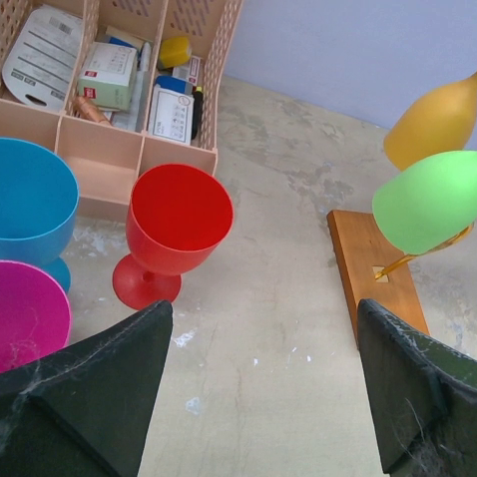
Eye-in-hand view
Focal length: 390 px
State which side of the image the red goblet at pixel (182, 210) should be moved toward to align with the gripper.

Right.

Horizontally in the frame, is the pink bowl at pixel (15, 308) to the right or left of the hand?

Left.

Suppose the gripper extends 40 cm forward. Do the fingertips end up beyond the point level with the red goblet at pixel (182, 210)? (Y/N)

Y.

